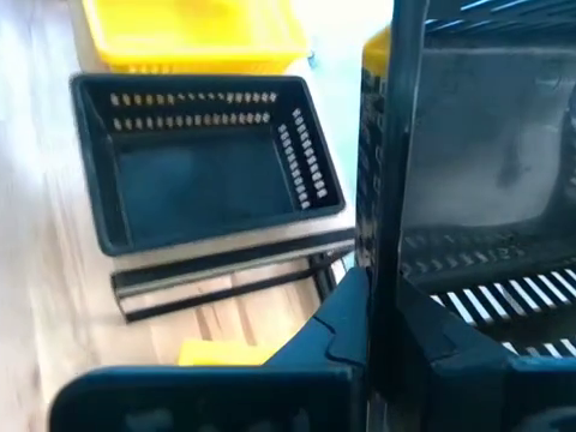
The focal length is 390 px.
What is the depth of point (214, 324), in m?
0.409
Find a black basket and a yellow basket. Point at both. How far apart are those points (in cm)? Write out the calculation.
Black basket: pixel (209, 163), depth ≈ 31.1 cm
Yellow basket: pixel (157, 36), depth ≈ 33.7 cm
Offset across the image ≈ 12.7 cm
Depth offset = 33.7 - 31.1 = 2.6 cm
Distance = √(offset across the image² + depth offset²) = √(12.7² + 2.6²) = 13.0 cm
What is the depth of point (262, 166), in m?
0.329
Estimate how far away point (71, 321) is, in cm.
35.4
